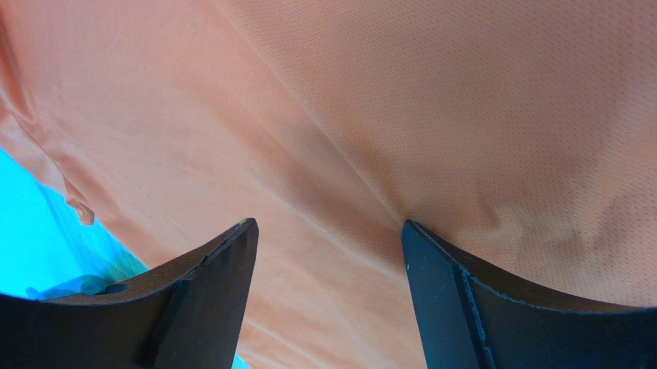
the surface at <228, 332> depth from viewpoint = 11 centimetres
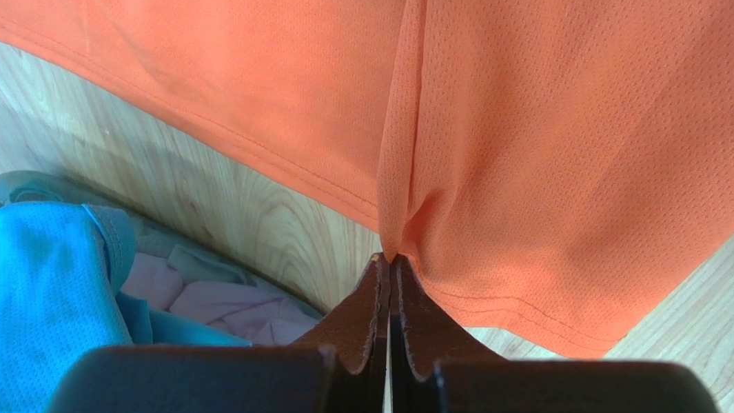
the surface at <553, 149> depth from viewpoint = 12 centimetres
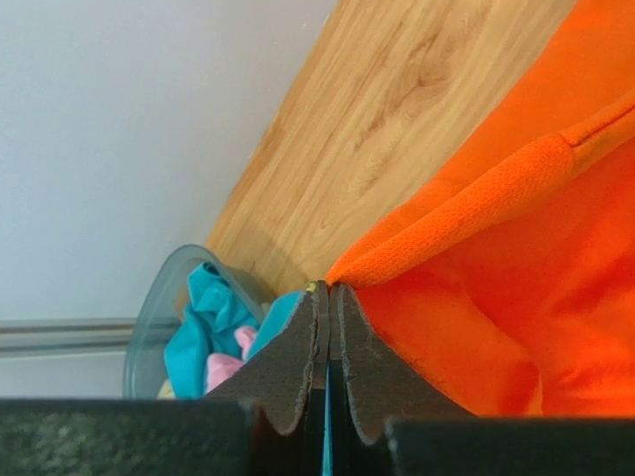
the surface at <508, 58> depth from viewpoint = 43 centimetres
